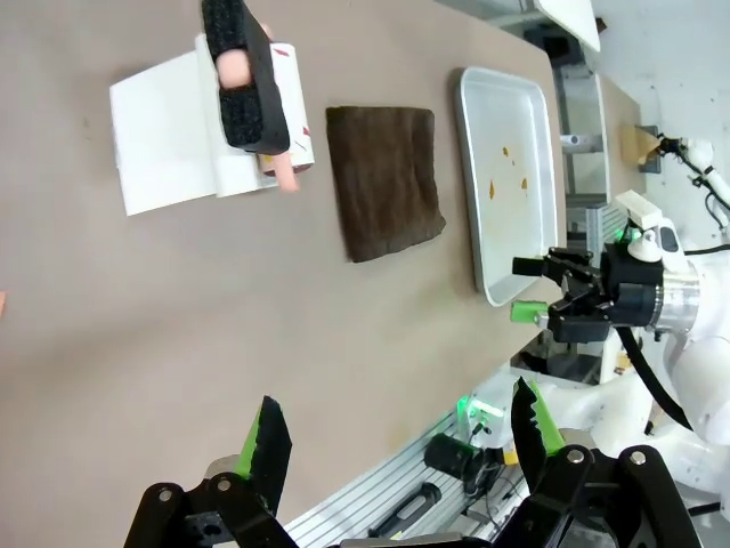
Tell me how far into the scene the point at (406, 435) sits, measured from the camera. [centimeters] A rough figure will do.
54 centimetres
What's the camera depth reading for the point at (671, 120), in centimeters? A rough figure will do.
282 centimetres
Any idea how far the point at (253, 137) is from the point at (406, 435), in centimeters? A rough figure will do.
47 centimetres
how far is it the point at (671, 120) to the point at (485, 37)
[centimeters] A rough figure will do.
356 centimetres
